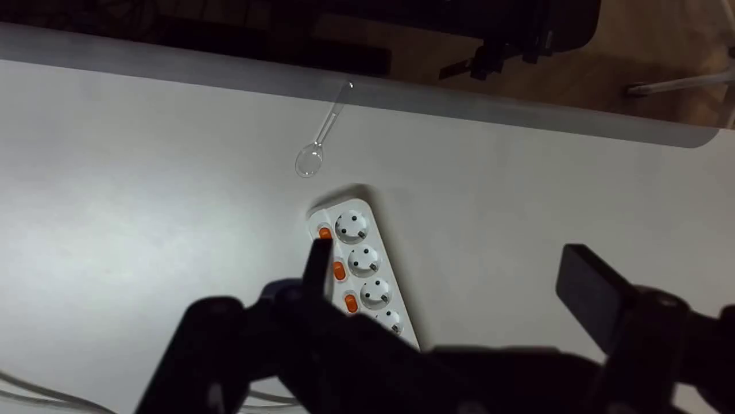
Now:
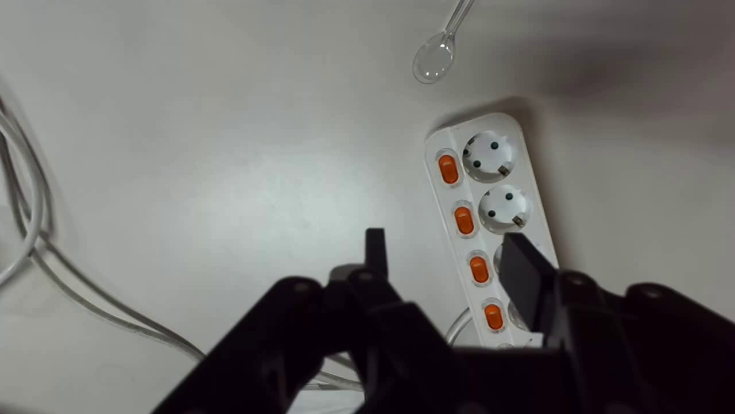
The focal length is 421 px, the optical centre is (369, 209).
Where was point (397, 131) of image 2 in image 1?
[284, 210]
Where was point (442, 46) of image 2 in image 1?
[314, 153]
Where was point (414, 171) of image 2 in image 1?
[299, 237]
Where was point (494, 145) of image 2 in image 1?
[354, 217]
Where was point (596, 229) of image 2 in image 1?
[421, 265]
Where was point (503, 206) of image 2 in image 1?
[362, 257]
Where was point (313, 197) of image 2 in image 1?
[219, 263]
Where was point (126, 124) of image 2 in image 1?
[39, 216]
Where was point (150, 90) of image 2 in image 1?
[66, 186]
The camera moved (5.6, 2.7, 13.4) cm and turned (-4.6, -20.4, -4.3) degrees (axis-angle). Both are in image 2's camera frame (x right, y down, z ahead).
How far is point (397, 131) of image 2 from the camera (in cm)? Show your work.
Match in image 1: (284, 210)
Lens distortion: small
Without the rotation = (284, 210) rotated by (4.6, 20.4, 4.3) degrees = (437, 175)
Parallax in y = 175 − 131 = 44 px
Pixels from centre = 175 − 209 = -34 px
Depth = (focal length × move down − pixels from centre × move ahead) / parallax = (421 × 2.7 − (-34) × 13.4) / 44 = (1136.7 − (-455.6)) / 44 = 1592.3 / 44 = 36.2 cm
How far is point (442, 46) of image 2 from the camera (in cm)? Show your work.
Match in image 1: (314, 153)
Lens distortion: small
Without the rotation = (314, 153) rotated by (4.6, 20.4, 4.3) degrees = (472, 118)
Parallax in y = 118 − 46 = 72 px
Pixels from centre = 118 − 209 = -91 px
Depth = (focal length × move down − pixels from centre × move ahead) / parallax = (421 × 2.7 − (-91) × 13.4) / 72 = (1136.7 − (-1219.4)) / 72 = 2356.1 / 72 = 32.7 cm
